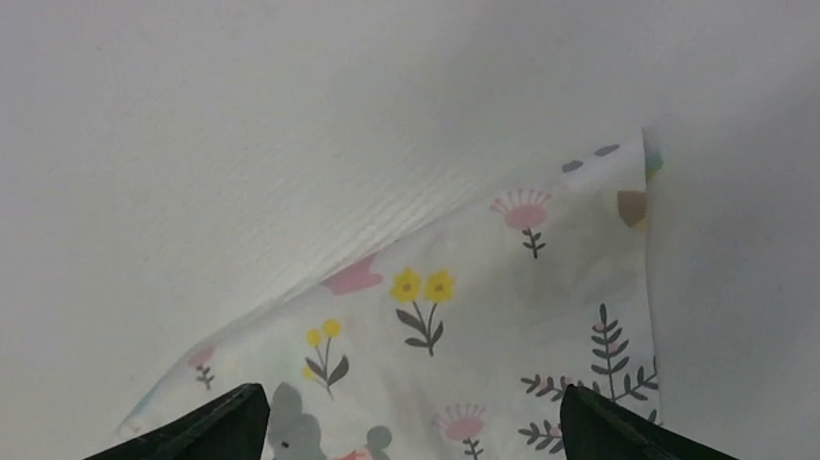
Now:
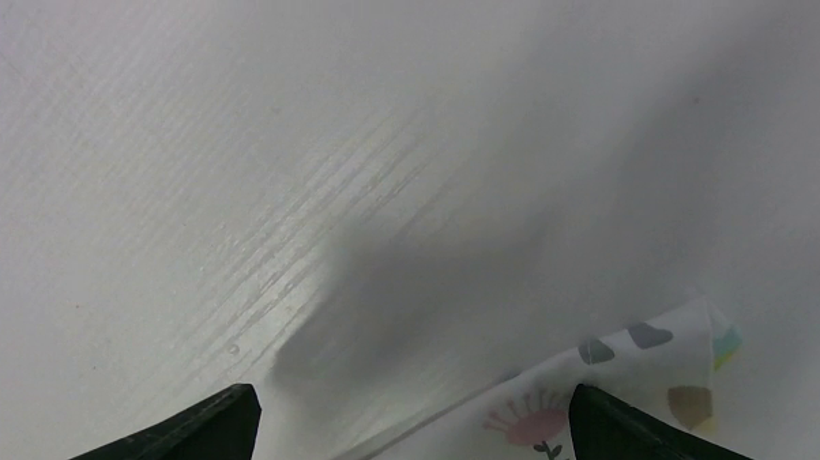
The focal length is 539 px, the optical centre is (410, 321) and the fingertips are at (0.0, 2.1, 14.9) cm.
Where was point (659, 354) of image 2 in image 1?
[611, 168]
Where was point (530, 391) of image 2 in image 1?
[523, 188]
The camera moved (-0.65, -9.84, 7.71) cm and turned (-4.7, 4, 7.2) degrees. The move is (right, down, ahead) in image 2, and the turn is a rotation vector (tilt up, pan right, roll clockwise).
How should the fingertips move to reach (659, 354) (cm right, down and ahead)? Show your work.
Match in image 1: (611, 168)
Lens distortion: small
Without the rotation = (611, 168) rotated by (4.7, -4, -7.2) degrees = (551, 101)
Parallax in y = 101 − 354 = -253 px
Pixels from centre = 101 − 321 = -220 px
Depth = (focal length × move down − pixels from centre × move ahead) / parallax = (539 × (-9.84) − (-220) × 7.71) / (-253) = (-5303.76 − (-1696.2)) / (-253) = -3607.56 / (-253) = 14.3 cm
Right of the camera = (x − centre x) × depth / focal length = (659 − 410) × 14.3 / 539 = 6.6 cm
Down from the camera = (y − centre y) × depth / focal length = (354 − 321) × 14.3 / 539 = 0.9 cm
Offset = (right, down, depth) − fingertips = (6.6, 0.9, 14.3) − (0.0, 2.1, 14.9) = (6.6, -1.2, -0.6) cm
Is that point where the fingertips would close? no
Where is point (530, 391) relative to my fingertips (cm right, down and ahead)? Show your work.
Match in image 1: (523, 188)
Lens distortion: small
Without the rotation = (523, 188) rotated by (4.7, -4, -7.2) degrees = (466, 131)
Parallax in y = 131 − 391 = -260 px
Pixels from centre = 131 − 321 = -190 px
Depth = (focal length × move down − pixels from centre × move ahead) / parallax = (539 × (-9.84) − (-190) × 7.71) / (-260) = (-5303.76 − (-1464.9)) / (-260) = -3838.86 / (-260) = 14.8 cm
Right of the camera = (x − centre x) × depth / focal length = (530 − 410) × 14.8 / 539 = 3.3 cm
Down from the camera = (y − centre y) × depth / focal length = (391 − 321) × 14.8 / 539 = 1.9 cm
Offset = (right, down, depth) − fingertips = (3.3, 1.9, 14.8) − (0.0, 2.1, 14.9) = (3.3, -0.2, -0.1) cm
Is that point where the fingertips would close? maybe
